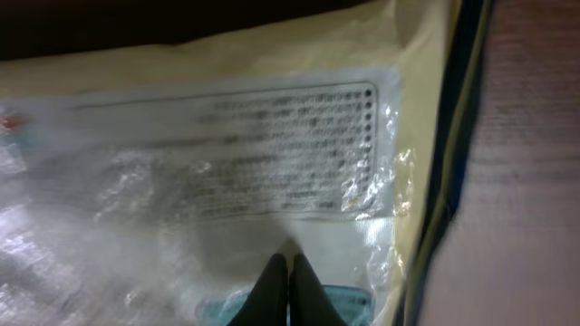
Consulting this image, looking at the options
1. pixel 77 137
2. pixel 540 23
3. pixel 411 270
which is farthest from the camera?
pixel 411 270

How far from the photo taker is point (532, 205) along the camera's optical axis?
0.130m

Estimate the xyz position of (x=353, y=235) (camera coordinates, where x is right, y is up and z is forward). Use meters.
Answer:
(0.031, -0.034, 0.135)

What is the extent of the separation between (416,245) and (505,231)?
4.2cm

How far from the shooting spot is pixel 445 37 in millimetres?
101

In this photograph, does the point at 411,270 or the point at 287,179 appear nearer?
the point at 287,179

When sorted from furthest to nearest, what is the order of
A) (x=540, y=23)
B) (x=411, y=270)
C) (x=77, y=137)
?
(x=411, y=270), (x=77, y=137), (x=540, y=23)

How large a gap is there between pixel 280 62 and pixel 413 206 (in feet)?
0.280

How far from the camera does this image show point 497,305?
164 mm

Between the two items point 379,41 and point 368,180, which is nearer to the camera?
point 379,41

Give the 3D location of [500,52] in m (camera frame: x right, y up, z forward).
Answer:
(0.073, 0.038, 0.100)

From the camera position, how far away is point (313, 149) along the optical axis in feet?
0.389

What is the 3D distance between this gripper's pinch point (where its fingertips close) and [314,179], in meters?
0.041

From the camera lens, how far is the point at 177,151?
120 mm

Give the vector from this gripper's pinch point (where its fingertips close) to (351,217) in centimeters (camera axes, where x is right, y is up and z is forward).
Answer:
(2.8, 1.0, 3.5)

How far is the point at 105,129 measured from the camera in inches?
4.56

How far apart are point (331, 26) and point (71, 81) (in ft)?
0.319

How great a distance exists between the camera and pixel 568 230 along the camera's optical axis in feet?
0.447

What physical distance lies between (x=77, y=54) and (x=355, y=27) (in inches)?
3.94

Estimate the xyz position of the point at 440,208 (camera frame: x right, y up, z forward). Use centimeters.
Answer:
(7.0, -2.1, 13.3)

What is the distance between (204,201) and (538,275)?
0.174m

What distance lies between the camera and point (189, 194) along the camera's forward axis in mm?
127

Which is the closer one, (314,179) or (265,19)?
(265,19)

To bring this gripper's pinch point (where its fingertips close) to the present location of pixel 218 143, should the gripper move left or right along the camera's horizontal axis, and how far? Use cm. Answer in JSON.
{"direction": "left", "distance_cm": 2.7}

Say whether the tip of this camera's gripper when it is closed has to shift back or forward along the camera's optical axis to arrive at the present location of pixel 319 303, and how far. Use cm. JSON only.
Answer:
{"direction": "back", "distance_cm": 3.2}

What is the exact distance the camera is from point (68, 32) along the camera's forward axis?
10.2cm
